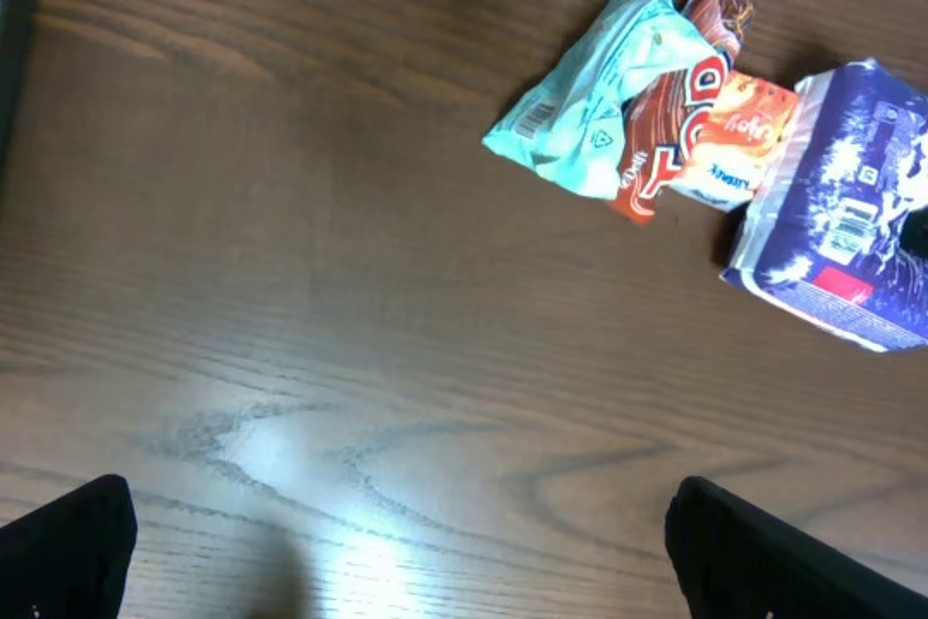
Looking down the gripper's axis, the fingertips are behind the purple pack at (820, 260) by 21.5 centimeters.
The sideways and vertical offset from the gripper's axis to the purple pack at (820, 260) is 23.2 centimeters to the right and 3.7 centimeters down.
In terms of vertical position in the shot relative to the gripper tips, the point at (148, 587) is further down.
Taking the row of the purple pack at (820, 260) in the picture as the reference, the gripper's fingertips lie below it.
